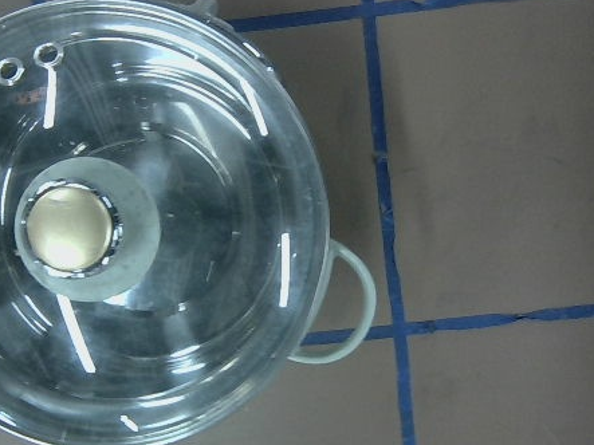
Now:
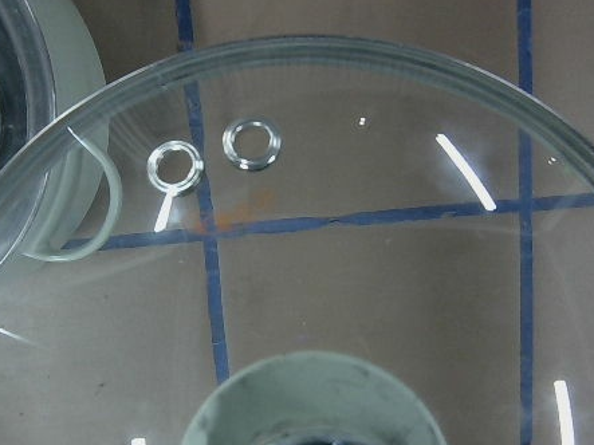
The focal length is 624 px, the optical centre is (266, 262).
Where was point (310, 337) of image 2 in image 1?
[501, 433]
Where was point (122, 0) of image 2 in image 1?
[322, 117]
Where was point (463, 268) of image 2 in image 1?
out of view
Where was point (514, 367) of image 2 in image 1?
out of view
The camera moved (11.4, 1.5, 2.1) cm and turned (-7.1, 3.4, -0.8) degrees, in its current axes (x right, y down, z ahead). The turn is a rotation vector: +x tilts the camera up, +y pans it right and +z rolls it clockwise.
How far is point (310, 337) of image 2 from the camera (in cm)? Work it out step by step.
Same point in image 1: (501, 433)
Lens distortion: small
Corrected for the turn = (501, 433) rotated by (7.1, -3.4, 0.8) degrees = (452, 352)
Parallax in x = 452 − 310 = 142 px
Pixels from centre = 452 − 266 = 186 px
Depth = (focal length × move right − pixels from centre × move ahead) ÷ parallax = (624 × 11.4 − 186 × 2.1) ÷ 142 = (7113.6 − 390.6) ÷ 142 = 6723 ÷ 142 = 47.3 cm
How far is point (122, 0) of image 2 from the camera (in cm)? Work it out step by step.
Same point in image 1: (322, 117)
Lens distortion: small
Corrected for the turn = (322, 117) rotated by (7.1, -3.4, 0.8) degrees = (289, 34)
Parallax in x = 289 − 122 = 167 px
Pixels from centre = 289 − 266 = 23 px
Depth = (focal length × move right − pixels from centre × move ahead) ÷ parallax = (624 × 11.4 − 23 × 2.1) ÷ 167 = (7113.6 − 48.3) ÷ 167 = 7065.3 ÷ 167 = 42.3 cm
